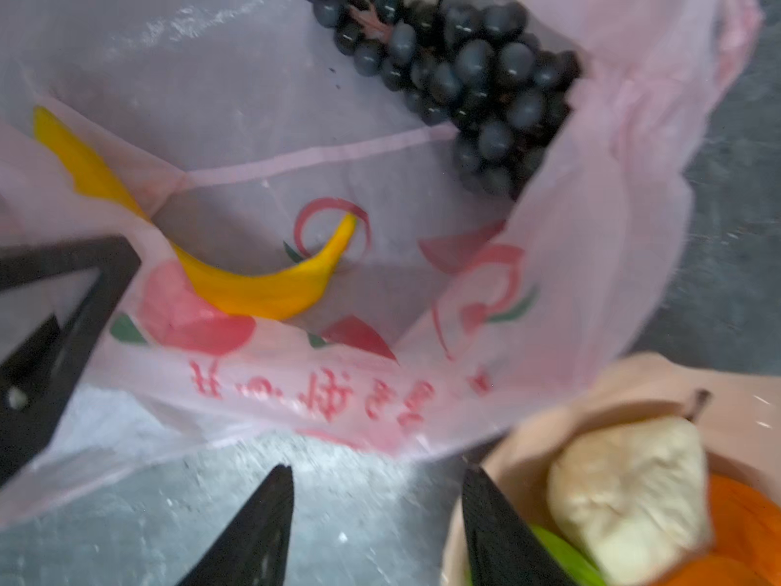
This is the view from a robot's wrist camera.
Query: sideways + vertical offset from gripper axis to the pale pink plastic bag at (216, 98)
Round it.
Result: 10 cm left; 10 cm up
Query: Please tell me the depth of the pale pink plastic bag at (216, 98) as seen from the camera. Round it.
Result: About 21 cm
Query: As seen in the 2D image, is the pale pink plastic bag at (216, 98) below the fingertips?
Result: No
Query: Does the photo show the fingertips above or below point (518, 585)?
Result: Above
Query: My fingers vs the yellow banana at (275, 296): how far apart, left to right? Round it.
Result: 6 cm left
